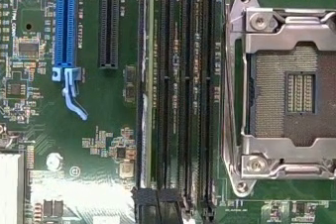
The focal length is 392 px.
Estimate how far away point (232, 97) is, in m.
0.19
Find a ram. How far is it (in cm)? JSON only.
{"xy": [143, 41], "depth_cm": 19.2}
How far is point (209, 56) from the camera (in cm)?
19.4
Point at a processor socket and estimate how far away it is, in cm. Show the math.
Position in the image: (303, 92)
Endpoints: (304, 178), (306, 10)
Size in the image = √((306 - 304)² + (178 - 10)²) = 168 px
Actual size ≈ 8.3 cm
Depth = focal length × actual size / size in the image = 392 × 8.3 / 168 = 19.4 cm
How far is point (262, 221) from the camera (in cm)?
19.5
